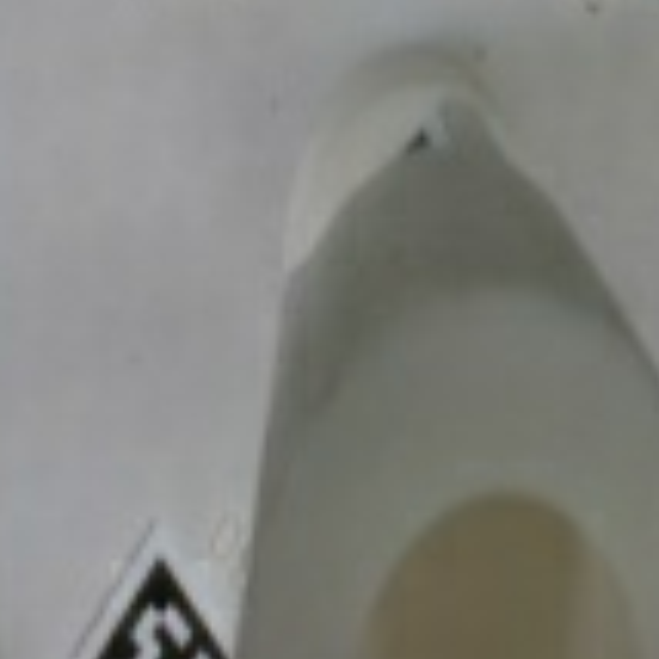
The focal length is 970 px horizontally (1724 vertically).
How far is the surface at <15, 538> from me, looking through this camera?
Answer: ~17.3 centimeters.
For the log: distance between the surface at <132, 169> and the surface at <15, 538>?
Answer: ~4.2 centimeters.
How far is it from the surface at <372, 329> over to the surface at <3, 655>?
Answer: ~11.9 centimeters.
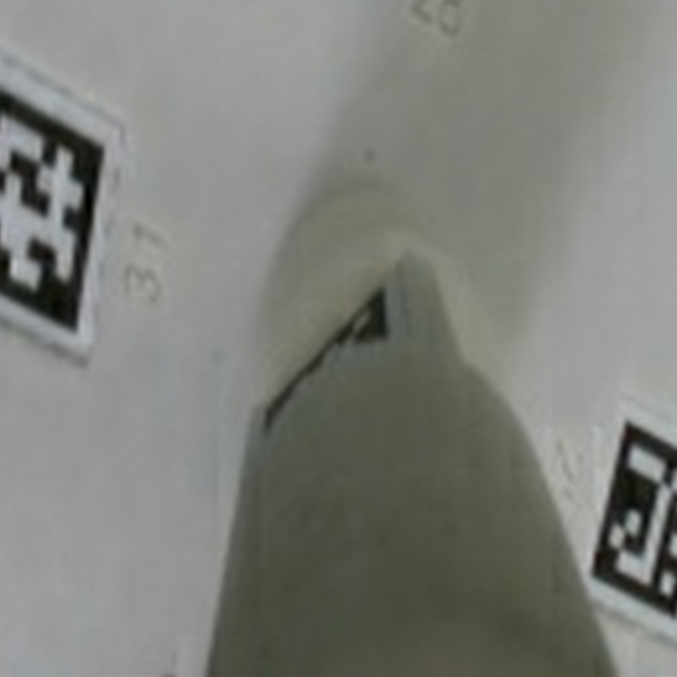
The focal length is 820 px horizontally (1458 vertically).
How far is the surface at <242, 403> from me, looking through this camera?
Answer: ~15.5 centimeters.
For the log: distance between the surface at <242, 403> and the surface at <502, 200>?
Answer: ~5.4 centimeters.
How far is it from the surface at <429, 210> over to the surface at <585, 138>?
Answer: ~3.1 centimeters.
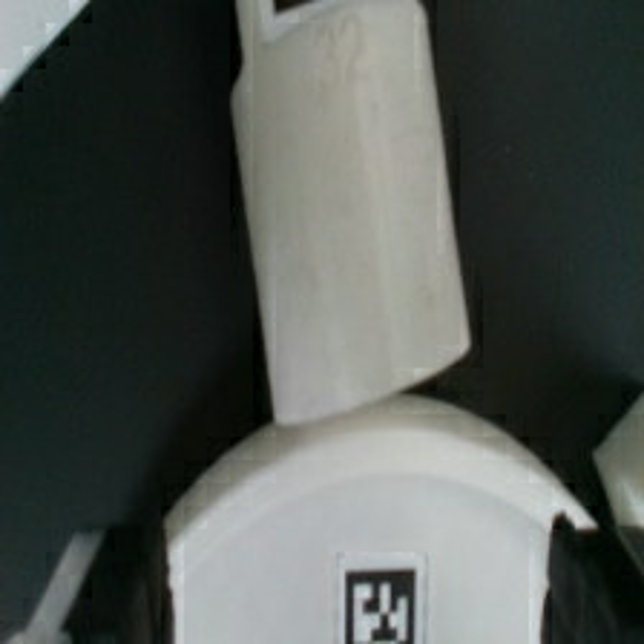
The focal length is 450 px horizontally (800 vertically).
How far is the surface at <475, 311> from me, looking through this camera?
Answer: ~12.8 centimeters.
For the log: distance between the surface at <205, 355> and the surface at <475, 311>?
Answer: ~7.5 centimeters.
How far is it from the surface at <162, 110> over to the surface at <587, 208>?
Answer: ~11.7 centimeters.
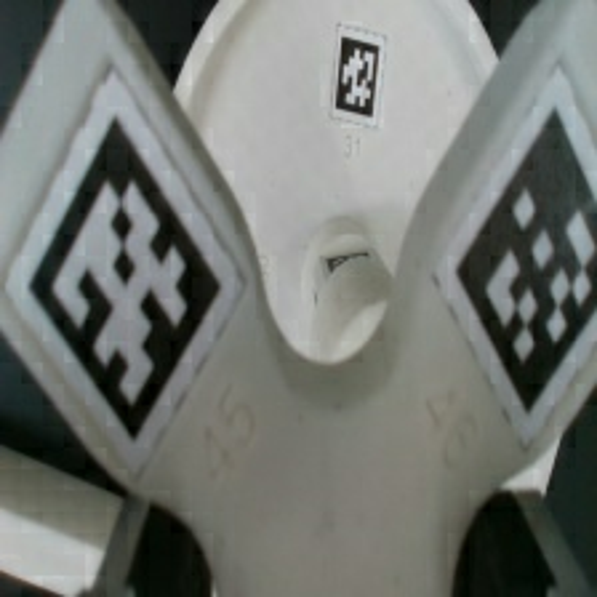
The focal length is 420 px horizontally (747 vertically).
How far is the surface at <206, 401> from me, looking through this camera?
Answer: ~6.6 centimeters.
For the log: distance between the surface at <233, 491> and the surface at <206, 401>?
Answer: ~1.0 centimeters.
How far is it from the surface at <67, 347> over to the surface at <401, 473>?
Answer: ~5.3 centimeters.
